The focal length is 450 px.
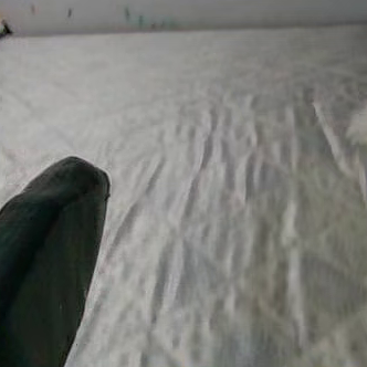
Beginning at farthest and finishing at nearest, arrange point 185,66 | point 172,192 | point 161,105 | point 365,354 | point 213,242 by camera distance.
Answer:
point 185,66, point 161,105, point 172,192, point 213,242, point 365,354

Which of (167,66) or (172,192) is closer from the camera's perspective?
(172,192)

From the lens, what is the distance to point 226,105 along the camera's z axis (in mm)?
820

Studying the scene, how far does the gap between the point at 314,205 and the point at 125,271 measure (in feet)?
0.783

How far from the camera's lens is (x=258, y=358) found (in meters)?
0.376

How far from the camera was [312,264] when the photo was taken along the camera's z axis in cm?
45.9

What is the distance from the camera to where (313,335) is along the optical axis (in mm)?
389

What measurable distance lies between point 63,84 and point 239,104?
1.370ft

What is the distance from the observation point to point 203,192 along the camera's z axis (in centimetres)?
59.0

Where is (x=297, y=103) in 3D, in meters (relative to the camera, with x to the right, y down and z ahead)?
(0.206, -0.146, 0.794)

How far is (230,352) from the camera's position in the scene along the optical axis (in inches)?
15.16

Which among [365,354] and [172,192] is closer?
[365,354]

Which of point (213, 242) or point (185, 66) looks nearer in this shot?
point (213, 242)

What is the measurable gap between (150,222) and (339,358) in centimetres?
26.4

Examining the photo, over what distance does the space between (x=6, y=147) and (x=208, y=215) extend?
15.96 inches

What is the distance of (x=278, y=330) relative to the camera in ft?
1.301

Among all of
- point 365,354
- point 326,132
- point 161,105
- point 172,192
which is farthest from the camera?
point 161,105

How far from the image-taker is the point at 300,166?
2.036 ft

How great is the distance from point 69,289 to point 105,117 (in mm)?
767

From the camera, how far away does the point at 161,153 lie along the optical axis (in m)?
0.688

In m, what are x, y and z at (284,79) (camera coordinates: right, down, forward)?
(0.209, -0.216, 0.901)

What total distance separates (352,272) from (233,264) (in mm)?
120

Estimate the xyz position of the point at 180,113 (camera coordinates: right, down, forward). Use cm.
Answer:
(-0.4, -12.7, 80.7)
